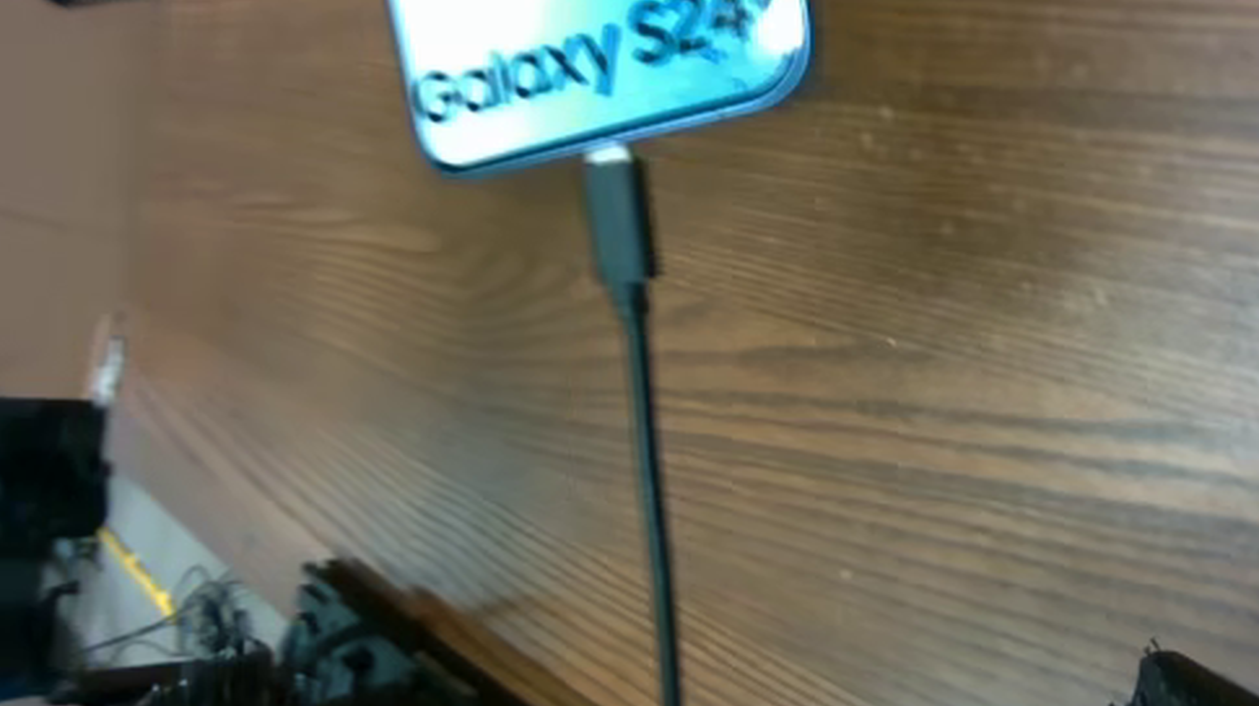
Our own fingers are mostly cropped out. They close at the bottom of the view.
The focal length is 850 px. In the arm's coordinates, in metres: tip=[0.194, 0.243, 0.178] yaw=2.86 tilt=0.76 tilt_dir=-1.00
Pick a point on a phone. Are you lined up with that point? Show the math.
Phone: at (603, 32)
Spot straight below the gripper: (1100, 526)
Offset right in the picture ≈ -0.032 m
Offset up in the picture ≈ 0.090 m
Picture right, in the arm's axes = (cos(yaw), sin(yaw)) = (cos(2.86), sin(2.86)) = (-0.961, 0.278)
Picture up, in the arm's axes = (-sin(yaw), cos(yaw)) = (-0.278, -0.961)
Move = offset right · picture right + offset up · picture up = -0.032 · (-0.961, 0.278) + 0.090 · (-0.278, -0.961) = (0.006, -0.095) m
Goal = tip + move = (0.194, 0.243) + (0.006, -0.095) = (0.200, 0.148) m
Distance to move = √(0.006² + (-0.095)²) = 0.095 m
Lined up (within 0.02 m)? 0.095 ≥ 0.02, so no
